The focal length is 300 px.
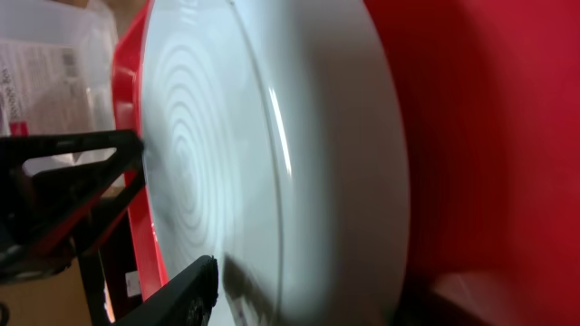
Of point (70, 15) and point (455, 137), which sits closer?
point (455, 137)

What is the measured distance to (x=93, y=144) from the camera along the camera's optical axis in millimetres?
168

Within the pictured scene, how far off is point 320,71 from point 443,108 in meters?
0.04

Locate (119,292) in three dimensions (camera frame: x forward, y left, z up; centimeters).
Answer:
(27.7, 16.0, -12.5)

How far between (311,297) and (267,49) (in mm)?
51

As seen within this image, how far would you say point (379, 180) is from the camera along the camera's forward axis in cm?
5.9

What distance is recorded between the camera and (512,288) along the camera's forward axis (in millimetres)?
70

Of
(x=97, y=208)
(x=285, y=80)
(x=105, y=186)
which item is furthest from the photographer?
(x=97, y=208)

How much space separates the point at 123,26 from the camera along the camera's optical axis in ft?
0.86

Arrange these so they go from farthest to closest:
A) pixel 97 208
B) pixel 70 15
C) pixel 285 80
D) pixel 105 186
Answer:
pixel 70 15
pixel 97 208
pixel 105 186
pixel 285 80

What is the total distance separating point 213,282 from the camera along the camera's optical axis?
0.300 feet

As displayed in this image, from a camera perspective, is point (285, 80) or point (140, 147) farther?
point (140, 147)

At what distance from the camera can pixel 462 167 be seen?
7.5 centimetres

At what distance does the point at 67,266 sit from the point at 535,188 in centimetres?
23.8

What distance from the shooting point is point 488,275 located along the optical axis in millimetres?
74

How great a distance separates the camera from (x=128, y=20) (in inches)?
9.91

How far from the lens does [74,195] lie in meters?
0.15

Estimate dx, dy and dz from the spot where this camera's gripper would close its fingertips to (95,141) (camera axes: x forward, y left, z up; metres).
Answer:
(0.073, 0.110, 0.047)

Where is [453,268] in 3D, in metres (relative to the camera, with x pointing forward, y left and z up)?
(0.080, -0.046, -0.029)

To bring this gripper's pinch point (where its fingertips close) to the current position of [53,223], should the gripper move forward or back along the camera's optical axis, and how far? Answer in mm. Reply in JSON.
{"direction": "forward", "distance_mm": 52}

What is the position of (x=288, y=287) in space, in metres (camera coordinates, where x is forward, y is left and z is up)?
(0.061, 0.000, -0.026)

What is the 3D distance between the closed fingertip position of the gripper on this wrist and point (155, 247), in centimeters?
21.4

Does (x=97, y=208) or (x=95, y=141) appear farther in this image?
(x=97, y=208)

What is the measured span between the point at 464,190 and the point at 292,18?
6.0cm

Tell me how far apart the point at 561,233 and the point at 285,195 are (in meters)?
0.06

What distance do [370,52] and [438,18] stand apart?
2.8 cm

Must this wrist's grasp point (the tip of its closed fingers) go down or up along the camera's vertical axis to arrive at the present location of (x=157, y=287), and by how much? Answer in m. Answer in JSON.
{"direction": "down", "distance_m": 0.079}
